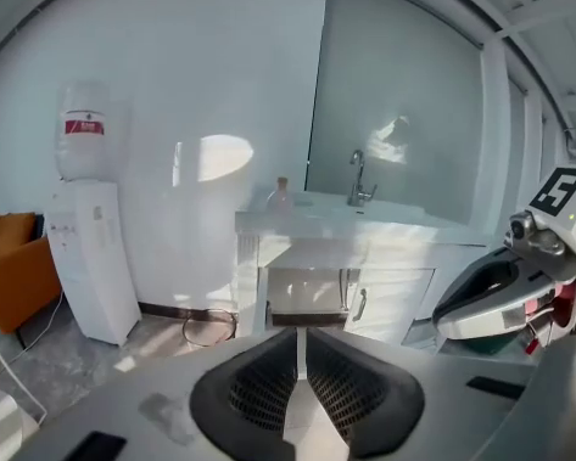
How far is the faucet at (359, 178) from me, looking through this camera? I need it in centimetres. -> 85.1 cm, roughly.
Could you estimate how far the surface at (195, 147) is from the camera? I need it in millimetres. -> 795 mm.
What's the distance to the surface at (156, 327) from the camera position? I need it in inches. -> Close to 36.6 in.
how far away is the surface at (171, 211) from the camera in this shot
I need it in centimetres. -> Maybe 86.0 cm.
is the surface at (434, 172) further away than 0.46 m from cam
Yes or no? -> Yes
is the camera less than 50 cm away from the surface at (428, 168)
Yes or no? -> No
